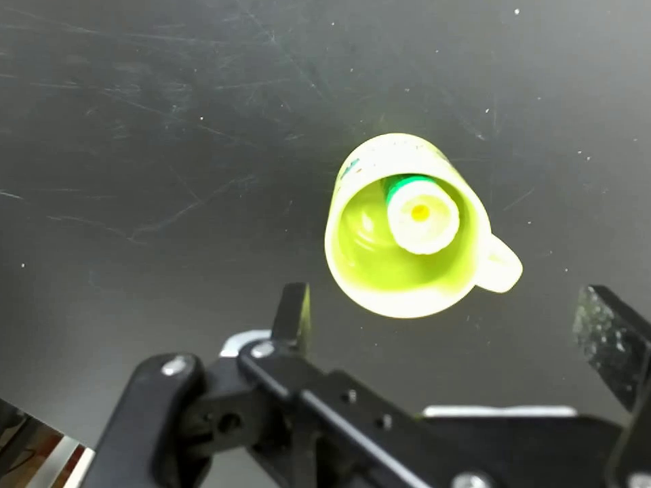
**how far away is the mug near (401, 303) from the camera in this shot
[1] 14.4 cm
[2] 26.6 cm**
2

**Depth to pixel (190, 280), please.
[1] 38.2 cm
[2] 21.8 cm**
1

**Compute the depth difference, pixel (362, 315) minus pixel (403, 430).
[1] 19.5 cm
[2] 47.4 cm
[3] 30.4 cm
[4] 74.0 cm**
3

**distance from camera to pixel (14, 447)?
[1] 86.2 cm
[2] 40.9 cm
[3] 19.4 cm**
1

